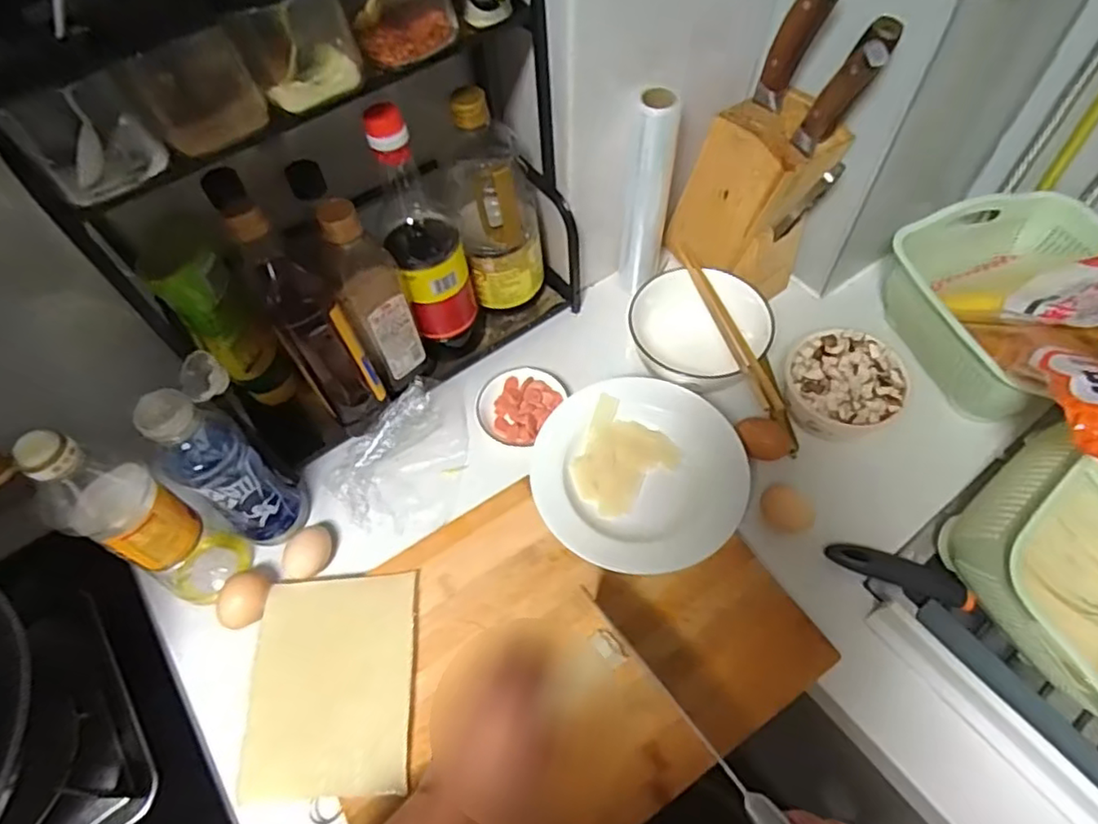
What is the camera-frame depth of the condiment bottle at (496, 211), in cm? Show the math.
Edge pixels: (457, 89), (524, 305)
Actual size across the view ≈ 23.8 cm
Size in the image = √((524 - 457)² + (305 - 89)²) = 226 px
Focal length ≈ 630 px
Depth = focal length · actual size / size in the image = 630 · 23.8 / 226 = 66.3 cm
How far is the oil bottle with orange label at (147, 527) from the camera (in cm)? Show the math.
Edge pixels: (15, 442), (246, 570)
Actual size across the view ≈ 22.1 cm
Size in the image = √((246 - 15)² + (570 - 442)²) = 264 px
Depth = focal length · actual size / size in the image = 630 · 22.1 / 264 = 52.7 cm
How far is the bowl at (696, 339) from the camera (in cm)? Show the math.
Edge pixels: (628, 329), (775, 329)
Actual size across the view ≈ 16.1 cm
Size in the image = 775 - 628 = 147 px
Depth = focal length · actual size / size in the image = 630 · 16.1 / 147 = 69.0 cm
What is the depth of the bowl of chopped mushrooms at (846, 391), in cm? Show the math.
Edge pixels: (784, 384), (909, 384)
Actual size across the view ≈ 13.0 cm
Size in the image = 909 - 784 = 125 px
Depth = focal length · actual size / size in the image = 630 · 13.0 / 125 = 65.5 cm
